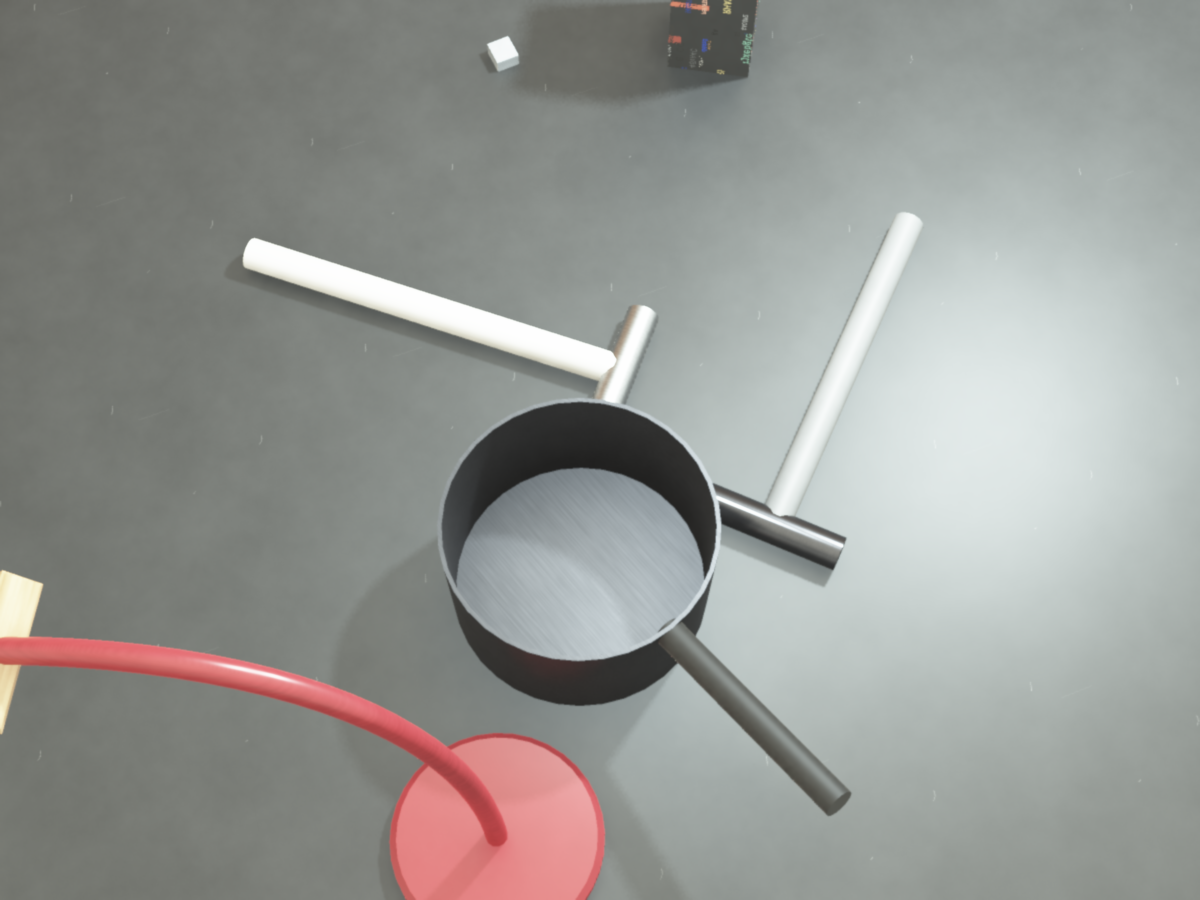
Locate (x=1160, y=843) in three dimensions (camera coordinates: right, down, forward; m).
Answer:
(0.401, 0.282, 1.322)

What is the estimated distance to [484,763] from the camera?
132.7 cm

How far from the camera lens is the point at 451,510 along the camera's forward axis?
1337mm

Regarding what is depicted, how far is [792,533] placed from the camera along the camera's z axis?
139.4 cm

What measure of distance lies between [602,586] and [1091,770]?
38.3 cm

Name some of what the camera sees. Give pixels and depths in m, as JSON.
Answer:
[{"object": "hammer", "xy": [824, 416], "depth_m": 1.436}]

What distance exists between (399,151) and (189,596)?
16.76 inches

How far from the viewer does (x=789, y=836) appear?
1324 mm

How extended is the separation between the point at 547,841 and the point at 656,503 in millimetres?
278

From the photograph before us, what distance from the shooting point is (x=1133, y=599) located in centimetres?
140.0

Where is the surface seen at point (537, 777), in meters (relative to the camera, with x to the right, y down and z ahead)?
(-0.045, 0.235, 1.323)

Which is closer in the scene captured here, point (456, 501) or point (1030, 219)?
point (456, 501)

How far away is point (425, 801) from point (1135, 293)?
2.315 ft

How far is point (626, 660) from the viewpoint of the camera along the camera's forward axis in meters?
1.277

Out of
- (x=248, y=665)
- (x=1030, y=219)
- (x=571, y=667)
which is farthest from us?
(x=1030, y=219)

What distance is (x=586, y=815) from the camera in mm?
1312

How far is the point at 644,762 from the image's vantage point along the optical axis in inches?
53.00

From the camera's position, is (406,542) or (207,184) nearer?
(406,542)
